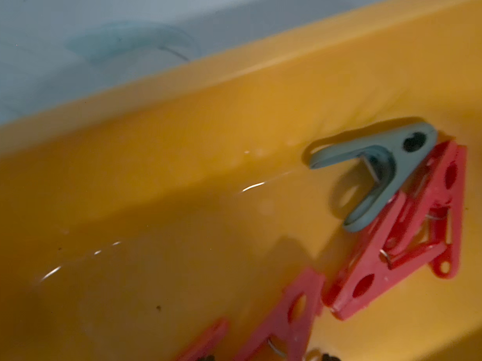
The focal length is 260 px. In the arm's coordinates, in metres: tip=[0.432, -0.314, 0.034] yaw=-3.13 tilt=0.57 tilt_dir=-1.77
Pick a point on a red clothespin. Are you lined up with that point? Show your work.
Red clothespin: pixel (380, 264)
Spot straight below the gripper: (263, 343)
Error right in the picture ≈ 0.048 m
Error up in the picture ≈ 0.030 m
Picture right, in the arm's axes = (cos(yaw), sin(yaw)) = (cos(-3.13), sin(-3.13)) = (-1.000, -0.012)
Picture up, in the arm's axes = (-sin(yaw), cos(yaw)) = (0.012, -1.000)
Move = error right * picture right + error up * picture up = 0.048 * (-1.000, -0.012) + 0.030 * (0.012, -1.000) = (-0.048, -0.031) m
New position = tip + move = (0.432, -0.314) + (-0.048, -0.031) = (0.384, -0.345) m
Distance to move = sqrt((-0.048)^2 + (-0.031)^2) = 0.057 m
Lined up (within 0.02 m)? 0.057 >= 0.02, so no
